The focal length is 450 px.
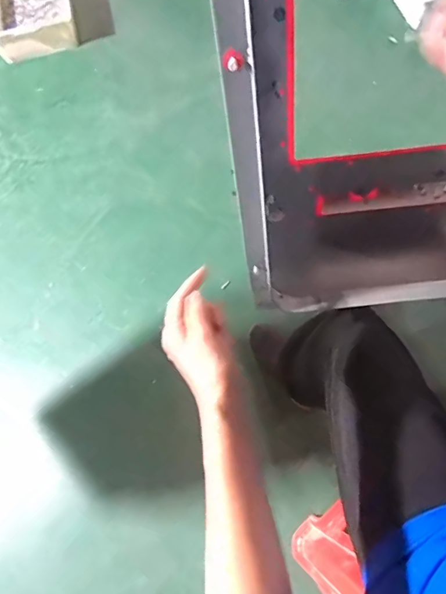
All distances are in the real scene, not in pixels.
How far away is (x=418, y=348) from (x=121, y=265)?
78.8cm

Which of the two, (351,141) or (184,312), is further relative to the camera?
(351,141)

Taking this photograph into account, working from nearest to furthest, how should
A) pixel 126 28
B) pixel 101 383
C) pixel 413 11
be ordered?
pixel 101 383 < pixel 413 11 < pixel 126 28

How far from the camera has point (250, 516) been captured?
1.171 ft

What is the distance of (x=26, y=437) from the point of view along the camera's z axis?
1256 millimetres

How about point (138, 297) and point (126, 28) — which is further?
point (126, 28)

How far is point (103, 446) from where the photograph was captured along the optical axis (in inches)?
40.81

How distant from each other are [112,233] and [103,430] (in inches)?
20.80

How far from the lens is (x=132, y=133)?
134.7 centimetres

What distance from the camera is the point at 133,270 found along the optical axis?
47.68 inches

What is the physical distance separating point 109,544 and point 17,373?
0.574m

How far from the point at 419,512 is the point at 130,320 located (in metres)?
0.857

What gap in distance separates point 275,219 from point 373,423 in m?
0.306

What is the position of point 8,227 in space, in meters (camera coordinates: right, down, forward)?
(-0.609, -0.195, 1.328)

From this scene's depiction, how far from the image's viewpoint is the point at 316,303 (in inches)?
21.41

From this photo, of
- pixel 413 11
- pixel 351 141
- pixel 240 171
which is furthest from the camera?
pixel 413 11

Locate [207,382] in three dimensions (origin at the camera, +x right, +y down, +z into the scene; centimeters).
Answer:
(-1.3, 7.9, 40.5)

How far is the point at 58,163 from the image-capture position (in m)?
1.353

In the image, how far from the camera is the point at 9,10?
5.390 feet

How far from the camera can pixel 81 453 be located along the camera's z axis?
103.0 cm

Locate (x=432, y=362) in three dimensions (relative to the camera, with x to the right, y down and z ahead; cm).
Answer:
(48.1, 15.1, 98.2)

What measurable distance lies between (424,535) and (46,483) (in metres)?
1.074

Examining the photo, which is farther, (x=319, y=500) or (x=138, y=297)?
(x=138, y=297)
